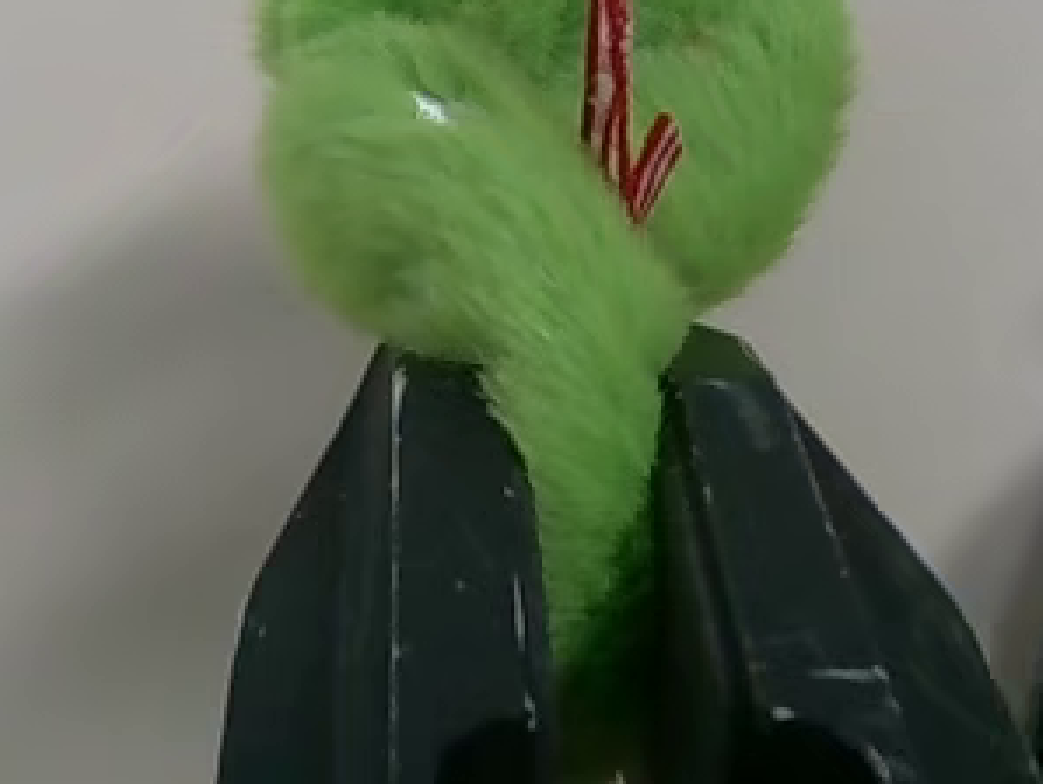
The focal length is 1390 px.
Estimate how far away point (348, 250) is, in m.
0.09
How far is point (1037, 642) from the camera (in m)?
0.14
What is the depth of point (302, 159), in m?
0.09
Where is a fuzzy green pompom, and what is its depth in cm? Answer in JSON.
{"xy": [449, 215], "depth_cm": 8.1}
